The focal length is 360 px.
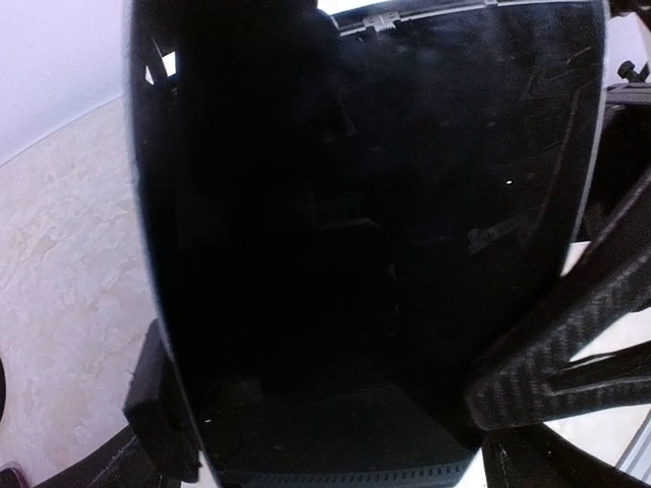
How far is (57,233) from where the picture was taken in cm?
31.5

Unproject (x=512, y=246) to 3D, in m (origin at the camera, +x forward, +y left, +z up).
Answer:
(0.050, -0.028, 0.000)

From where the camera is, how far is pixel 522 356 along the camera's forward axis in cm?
5.2

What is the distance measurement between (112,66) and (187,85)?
524 mm

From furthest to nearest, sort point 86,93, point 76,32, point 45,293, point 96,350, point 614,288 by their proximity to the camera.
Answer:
point 86,93, point 76,32, point 45,293, point 96,350, point 614,288

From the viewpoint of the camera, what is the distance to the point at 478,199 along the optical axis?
0.153ft

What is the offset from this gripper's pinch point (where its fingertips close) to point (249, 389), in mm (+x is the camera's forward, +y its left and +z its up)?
(-38, 14, 26)

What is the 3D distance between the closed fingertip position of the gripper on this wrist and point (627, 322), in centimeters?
39.0

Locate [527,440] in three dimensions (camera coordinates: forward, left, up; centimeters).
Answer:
(6.7, -4.8, -4.7)

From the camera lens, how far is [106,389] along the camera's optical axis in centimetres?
24.6

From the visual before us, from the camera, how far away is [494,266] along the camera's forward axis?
0.167 feet

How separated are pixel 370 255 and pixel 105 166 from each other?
0.420m

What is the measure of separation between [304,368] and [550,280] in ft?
0.145

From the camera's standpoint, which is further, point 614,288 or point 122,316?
point 122,316

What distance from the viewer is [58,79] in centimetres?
36.3

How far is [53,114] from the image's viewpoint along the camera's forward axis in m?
0.395

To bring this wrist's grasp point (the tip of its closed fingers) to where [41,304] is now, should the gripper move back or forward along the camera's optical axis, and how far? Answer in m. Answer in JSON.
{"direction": "forward", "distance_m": 0.181}

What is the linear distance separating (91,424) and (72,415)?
0.85 inches

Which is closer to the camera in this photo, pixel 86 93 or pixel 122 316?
pixel 122 316

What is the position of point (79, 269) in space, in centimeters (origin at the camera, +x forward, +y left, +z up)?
(29.7, 24.4, -2.5)

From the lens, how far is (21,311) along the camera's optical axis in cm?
26.9

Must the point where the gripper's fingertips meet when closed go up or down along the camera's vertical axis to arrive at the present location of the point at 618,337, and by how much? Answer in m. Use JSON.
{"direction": "down", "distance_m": 0.048}

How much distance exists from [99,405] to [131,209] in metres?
0.195

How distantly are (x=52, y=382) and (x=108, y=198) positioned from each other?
0.200 meters

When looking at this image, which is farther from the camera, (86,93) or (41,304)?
(86,93)

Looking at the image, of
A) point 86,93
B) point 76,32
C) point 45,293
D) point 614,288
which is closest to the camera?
point 614,288

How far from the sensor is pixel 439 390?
6.2cm
